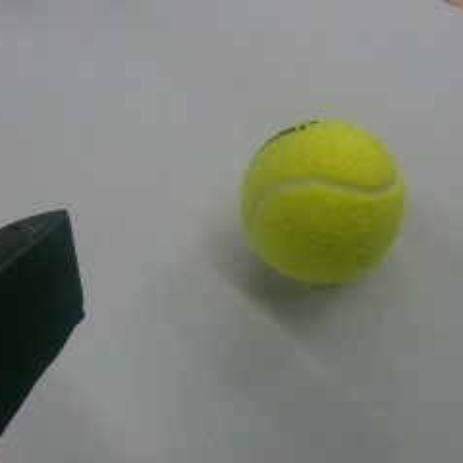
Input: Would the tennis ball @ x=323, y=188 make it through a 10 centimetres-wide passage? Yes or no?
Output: yes
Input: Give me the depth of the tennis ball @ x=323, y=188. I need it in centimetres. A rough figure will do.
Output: 14 centimetres
